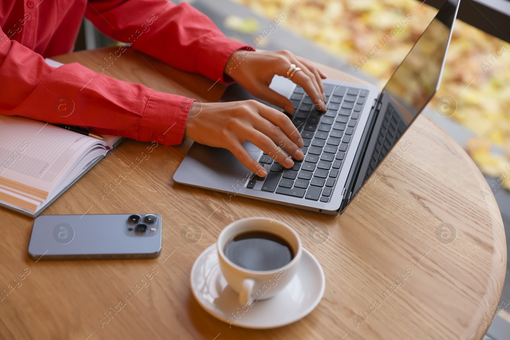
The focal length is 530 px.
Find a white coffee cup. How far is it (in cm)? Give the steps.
Position in the image: (258, 278)
Endpoints: (250, 304), (264, 217)
Apparent span = sqrt((264 - 250)^2 + (304 - 217)^2) = 88 px
Actual span: about 9.0 cm
Depth = focal length * actual span / apparent span = 530 * 9.0 / 88 = 54.2 cm
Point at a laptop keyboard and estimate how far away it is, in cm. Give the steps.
Position in the image: (316, 144)
Endpoints: (287, 194), (350, 87)
Apparent span = sqrt((350 - 287)^2 + (194 - 87)^2) = 124 px
Actual span: about 18.1 cm
Depth = focal length * actual span / apparent span = 530 * 18.1 / 124 = 77.4 cm
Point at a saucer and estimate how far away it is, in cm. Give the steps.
Position in the image: (259, 309)
Endpoints: (191, 290), (322, 297)
Apparent span = sqrt((322 - 191)^2 + (297 - 290)^2) = 131 px
Actual span: about 14.0 cm
Depth = focal length * actual span / apparent span = 530 * 14.0 / 131 = 56.6 cm
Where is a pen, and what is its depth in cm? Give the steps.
Position in the image: (80, 131)
Endpoints: (52, 124), (105, 140)
Apparent span = sqrt((105 - 52)^2 + (140 - 124)^2) = 55 px
Actual span: about 8.0 cm
Depth = focal length * actual span / apparent span = 530 * 8.0 / 55 = 77.1 cm
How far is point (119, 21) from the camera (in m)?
0.964
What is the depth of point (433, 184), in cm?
73.6
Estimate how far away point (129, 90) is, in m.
0.788
